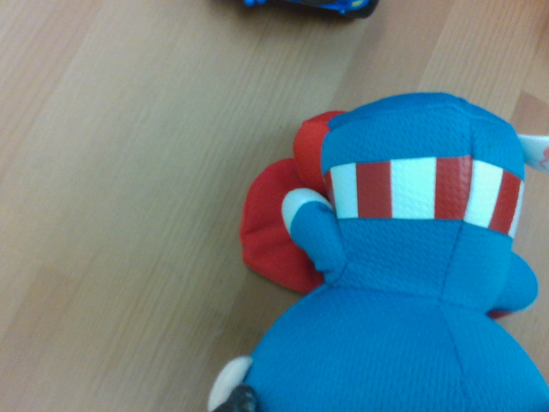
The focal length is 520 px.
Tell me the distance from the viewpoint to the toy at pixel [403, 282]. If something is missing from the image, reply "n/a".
150 millimetres
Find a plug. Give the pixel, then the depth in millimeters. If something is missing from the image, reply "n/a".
n/a
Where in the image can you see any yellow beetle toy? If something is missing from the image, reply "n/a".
n/a
